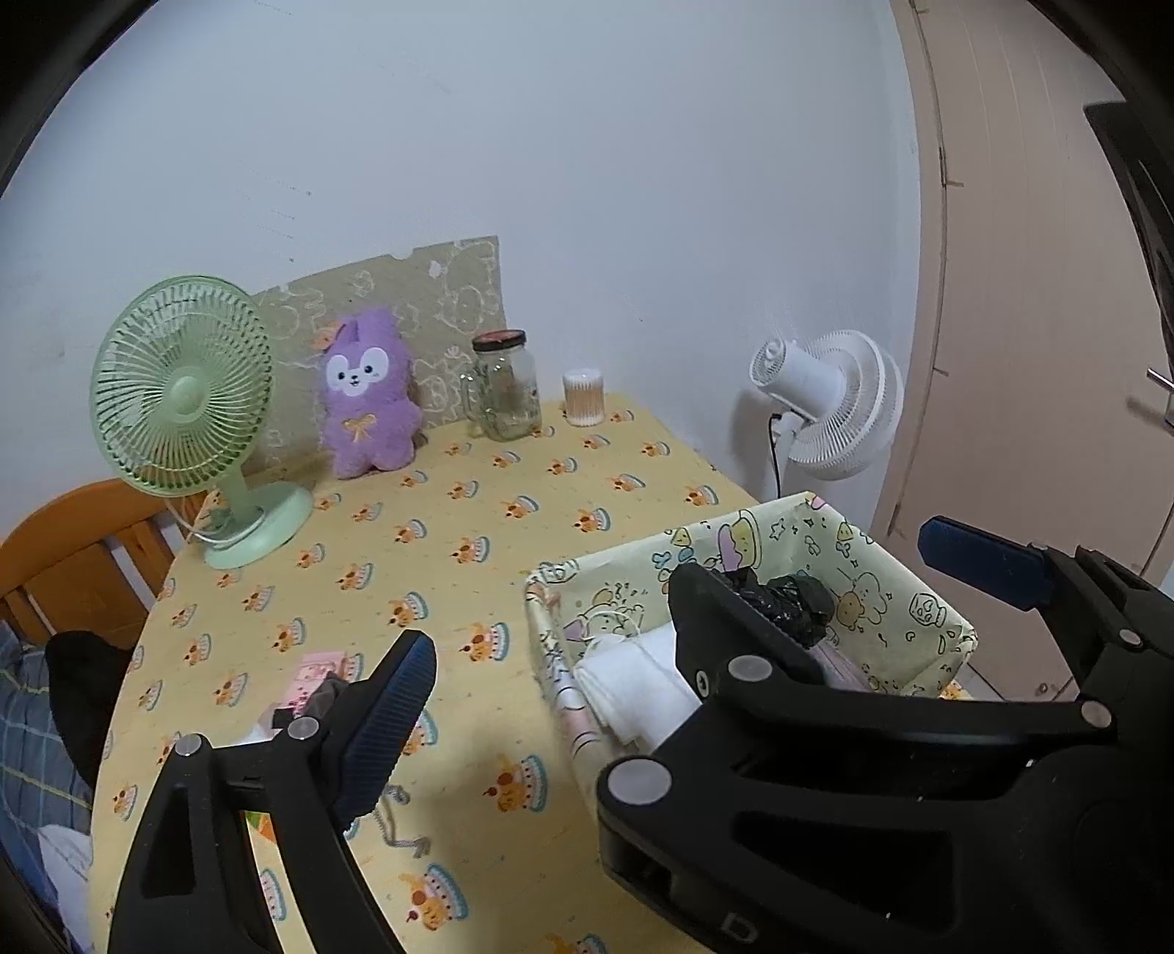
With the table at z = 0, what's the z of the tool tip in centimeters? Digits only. 15
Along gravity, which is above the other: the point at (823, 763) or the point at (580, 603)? point at (823, 763)
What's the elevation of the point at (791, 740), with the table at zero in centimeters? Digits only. 19
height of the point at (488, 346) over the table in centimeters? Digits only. 13
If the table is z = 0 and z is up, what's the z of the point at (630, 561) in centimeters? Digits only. 9
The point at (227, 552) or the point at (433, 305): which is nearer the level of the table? point at (227, 552)
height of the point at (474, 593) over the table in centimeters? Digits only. 0
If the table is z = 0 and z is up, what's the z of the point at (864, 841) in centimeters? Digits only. 20
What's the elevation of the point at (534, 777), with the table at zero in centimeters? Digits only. 0
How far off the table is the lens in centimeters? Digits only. 25
